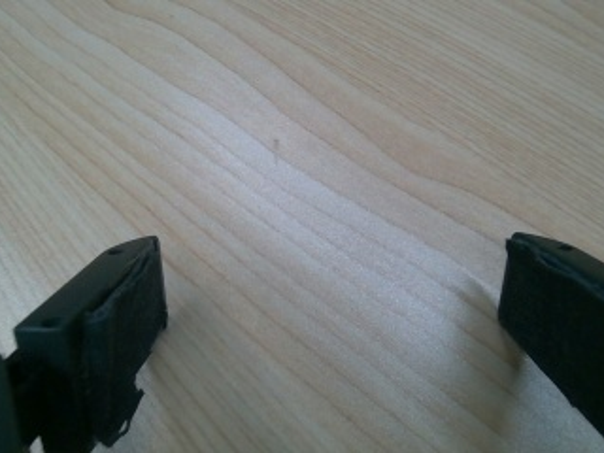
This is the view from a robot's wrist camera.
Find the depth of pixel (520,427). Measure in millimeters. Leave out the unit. 92
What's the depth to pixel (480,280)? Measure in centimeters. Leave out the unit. 10.9
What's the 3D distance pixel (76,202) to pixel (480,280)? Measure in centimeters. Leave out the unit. 11.4
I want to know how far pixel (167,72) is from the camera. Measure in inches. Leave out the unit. 5.6
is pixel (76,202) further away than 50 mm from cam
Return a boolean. true
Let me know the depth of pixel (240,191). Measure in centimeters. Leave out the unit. 12.0
